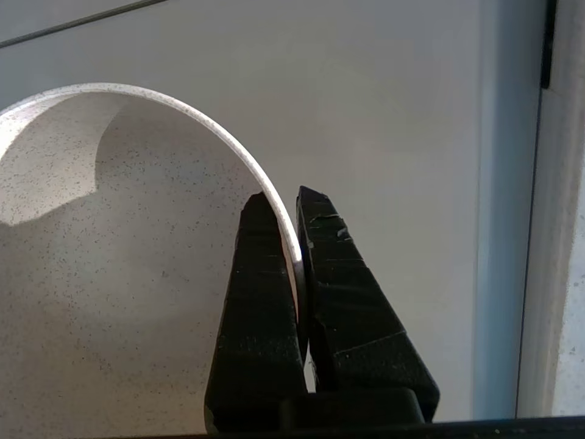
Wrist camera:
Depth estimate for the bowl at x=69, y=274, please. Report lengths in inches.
6.5in

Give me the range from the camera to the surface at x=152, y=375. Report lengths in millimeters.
164mm

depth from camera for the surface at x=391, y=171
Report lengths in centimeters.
21.9cm

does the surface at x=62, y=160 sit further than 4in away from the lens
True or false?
true

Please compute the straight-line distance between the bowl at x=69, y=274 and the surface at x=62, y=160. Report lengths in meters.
0.051m

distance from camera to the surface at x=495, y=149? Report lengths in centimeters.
19.9cm

